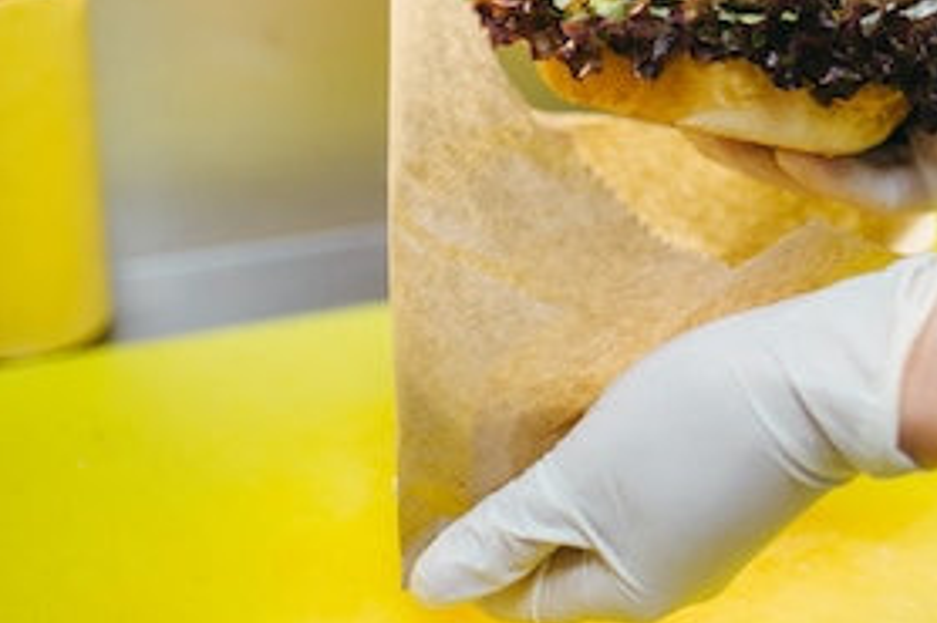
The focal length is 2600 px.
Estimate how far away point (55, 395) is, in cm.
85.6
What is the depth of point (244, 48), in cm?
93.6
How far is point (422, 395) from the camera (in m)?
0.75
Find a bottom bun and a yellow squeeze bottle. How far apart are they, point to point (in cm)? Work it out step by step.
Bottom bun: at (736, 106), depth ≈ 79.0 cm
Yellow squeeze bottle: at (1, 116), depth ≈ 83.8 cm
Offset across the image ≈ 23.8 cm
Depth offset = 83.8 - 79.0 = 4.8 cm
Distance = √(offset across the image² + depth offset²) = √(23.8² + 4.8²) = 24.3 cm
